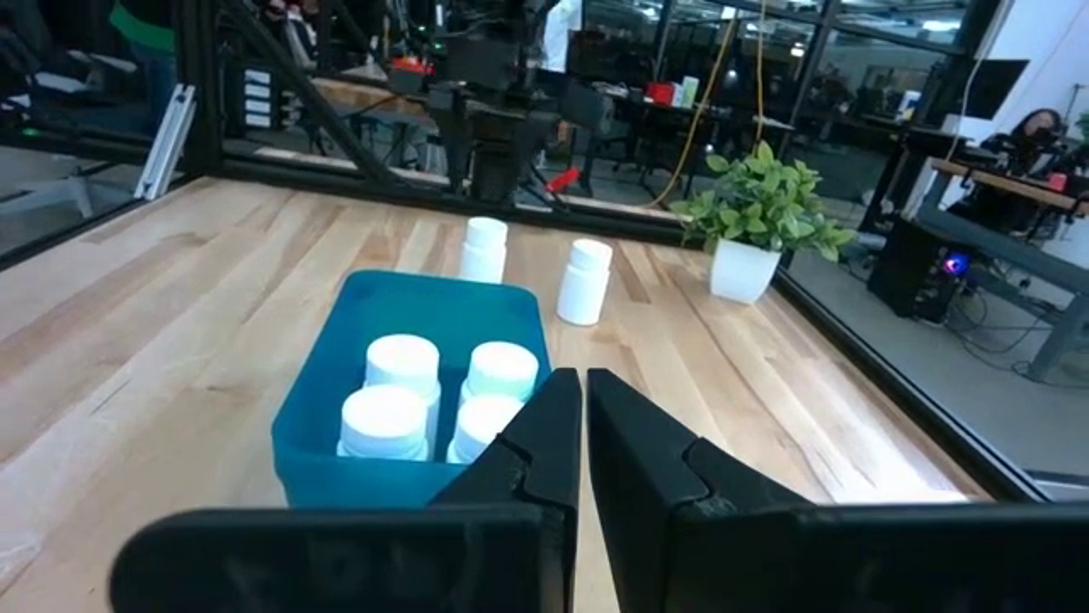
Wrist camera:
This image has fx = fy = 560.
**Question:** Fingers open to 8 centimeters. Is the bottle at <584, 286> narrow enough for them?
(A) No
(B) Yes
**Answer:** B

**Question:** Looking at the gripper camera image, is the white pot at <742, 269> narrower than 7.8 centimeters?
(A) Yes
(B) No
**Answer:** A

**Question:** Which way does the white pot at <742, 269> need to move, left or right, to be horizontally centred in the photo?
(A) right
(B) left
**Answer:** B

